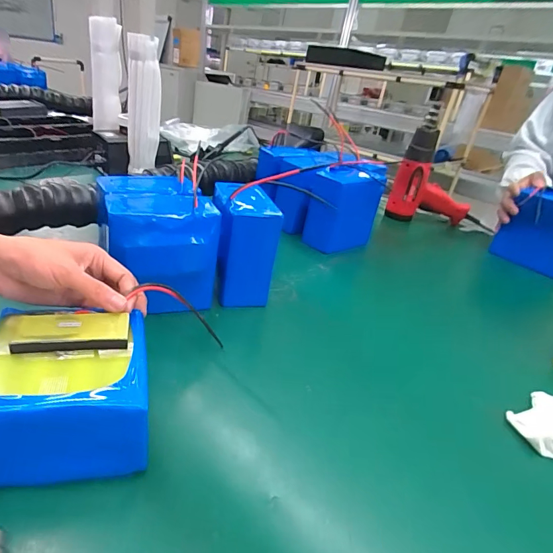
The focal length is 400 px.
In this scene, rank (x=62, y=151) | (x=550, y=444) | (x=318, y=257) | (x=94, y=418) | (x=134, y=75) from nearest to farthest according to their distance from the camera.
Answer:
(x=94, y=418)
(x=550, y=444)
(x=318, y=257)
(x=134, y=75)
(x=62, y=151)

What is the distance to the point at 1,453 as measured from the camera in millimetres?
263

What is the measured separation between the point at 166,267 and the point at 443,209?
801 mm

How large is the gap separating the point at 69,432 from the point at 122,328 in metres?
0.103

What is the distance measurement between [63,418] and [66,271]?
5.42 inches

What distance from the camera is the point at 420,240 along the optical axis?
1.056 metres

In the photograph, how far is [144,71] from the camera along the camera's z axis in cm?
86.5

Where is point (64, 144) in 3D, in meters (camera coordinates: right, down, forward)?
(-0.581, -0.358, 1.023)

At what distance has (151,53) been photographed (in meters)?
0.858

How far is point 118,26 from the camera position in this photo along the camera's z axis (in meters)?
0.984

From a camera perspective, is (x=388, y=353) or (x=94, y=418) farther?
(x=388, y=353)

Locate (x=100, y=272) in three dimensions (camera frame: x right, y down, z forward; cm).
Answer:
(-18.4, -0.3, 39.0)

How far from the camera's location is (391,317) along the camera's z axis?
2.085ft

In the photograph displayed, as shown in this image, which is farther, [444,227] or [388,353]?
[444,227]

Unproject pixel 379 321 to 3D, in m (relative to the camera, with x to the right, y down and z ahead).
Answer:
(0.146, 0.069, 0.618)

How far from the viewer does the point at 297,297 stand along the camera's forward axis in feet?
2.111

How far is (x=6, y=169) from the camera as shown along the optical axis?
90.9 cm

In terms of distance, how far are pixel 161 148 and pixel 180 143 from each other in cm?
35.3

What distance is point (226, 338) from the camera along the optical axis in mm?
533

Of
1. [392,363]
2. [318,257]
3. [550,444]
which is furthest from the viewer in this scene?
[318,257]

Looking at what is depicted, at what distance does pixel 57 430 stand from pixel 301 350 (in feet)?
1.083

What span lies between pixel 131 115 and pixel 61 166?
230mm

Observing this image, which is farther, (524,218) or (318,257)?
(524,218)
